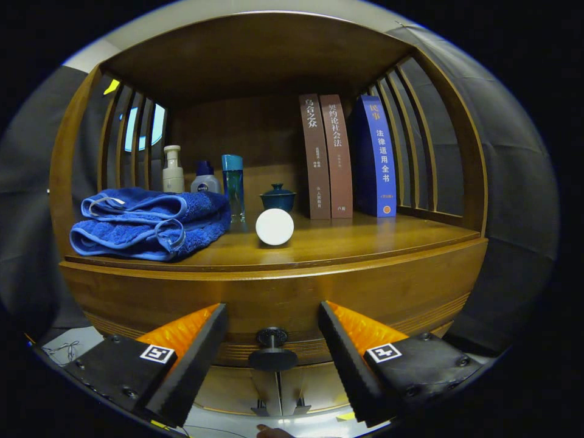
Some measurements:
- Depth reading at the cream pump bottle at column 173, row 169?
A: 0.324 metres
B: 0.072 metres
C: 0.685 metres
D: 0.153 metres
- A
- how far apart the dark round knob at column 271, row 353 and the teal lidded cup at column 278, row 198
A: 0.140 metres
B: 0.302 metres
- B
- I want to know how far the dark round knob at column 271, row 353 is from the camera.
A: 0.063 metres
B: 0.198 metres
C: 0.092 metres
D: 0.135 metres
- C
